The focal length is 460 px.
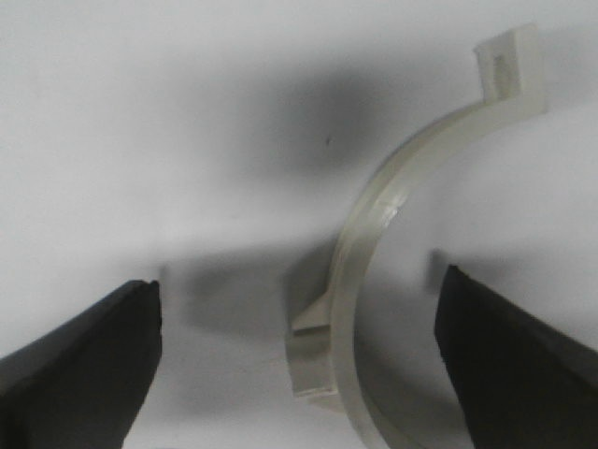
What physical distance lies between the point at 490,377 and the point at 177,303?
8.5 cm

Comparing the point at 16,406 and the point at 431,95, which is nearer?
the point at 16,406

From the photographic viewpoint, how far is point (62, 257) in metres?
0.132

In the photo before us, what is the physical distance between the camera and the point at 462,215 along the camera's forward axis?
13.3 centimetres

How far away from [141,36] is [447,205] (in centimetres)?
9.7

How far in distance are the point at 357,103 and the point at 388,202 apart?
0.100 feet

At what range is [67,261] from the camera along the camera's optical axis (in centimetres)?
13.3

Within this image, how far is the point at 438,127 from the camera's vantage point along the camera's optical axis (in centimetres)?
12.3

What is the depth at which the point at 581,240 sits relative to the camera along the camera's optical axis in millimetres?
135

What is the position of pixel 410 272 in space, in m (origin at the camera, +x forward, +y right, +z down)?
(0.135, 0.033, 0.020)

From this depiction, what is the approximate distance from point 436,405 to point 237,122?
102 mm

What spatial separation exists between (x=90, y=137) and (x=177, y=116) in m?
0.025

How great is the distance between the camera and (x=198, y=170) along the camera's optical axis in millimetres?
130

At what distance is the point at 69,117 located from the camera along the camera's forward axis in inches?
5.01

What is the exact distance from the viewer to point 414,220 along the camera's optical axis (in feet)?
0.435

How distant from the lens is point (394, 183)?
0.383ft

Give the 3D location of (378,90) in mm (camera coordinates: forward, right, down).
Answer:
(128, 22, -31)

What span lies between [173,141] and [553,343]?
102 millimetres

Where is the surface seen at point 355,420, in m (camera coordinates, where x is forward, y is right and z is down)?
(0.123, 0.015, 0.057)

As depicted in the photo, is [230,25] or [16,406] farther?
[230,25]
